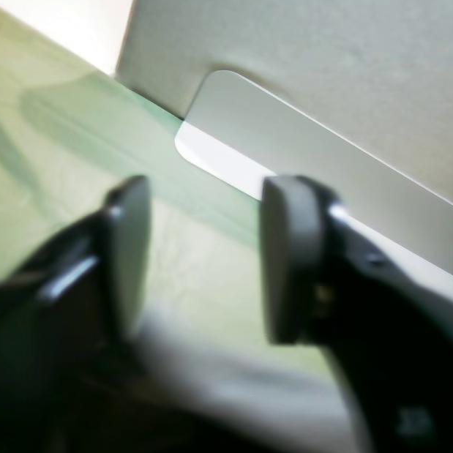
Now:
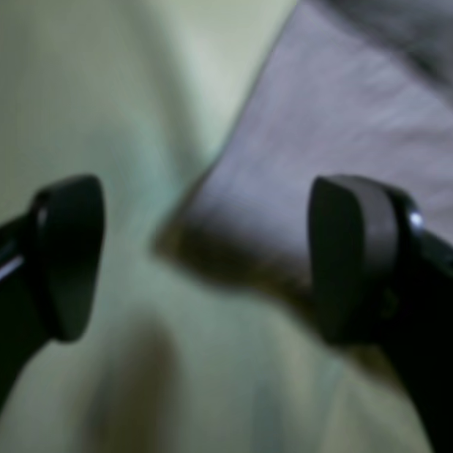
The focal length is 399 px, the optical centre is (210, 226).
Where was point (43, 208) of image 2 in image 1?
on the gripper
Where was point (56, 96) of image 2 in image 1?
out of view
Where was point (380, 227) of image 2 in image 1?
moved
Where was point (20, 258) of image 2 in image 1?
on the gripper
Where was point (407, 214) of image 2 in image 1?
on the gripper
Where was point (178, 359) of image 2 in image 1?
out of view
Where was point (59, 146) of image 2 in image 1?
out of view
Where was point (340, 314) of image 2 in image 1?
on the gripper
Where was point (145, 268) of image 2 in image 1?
out of view
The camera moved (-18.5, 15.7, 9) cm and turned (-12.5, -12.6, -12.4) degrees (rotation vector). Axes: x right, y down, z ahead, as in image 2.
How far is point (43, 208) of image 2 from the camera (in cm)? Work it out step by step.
In image 1: it moves with the camera, so can't triangulate
Estimated depth ≈ 7.9 cm
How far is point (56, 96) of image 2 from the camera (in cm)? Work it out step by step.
In image 1: out of view, so can't triangulate
Estimated depth ≈ 19.2 cm
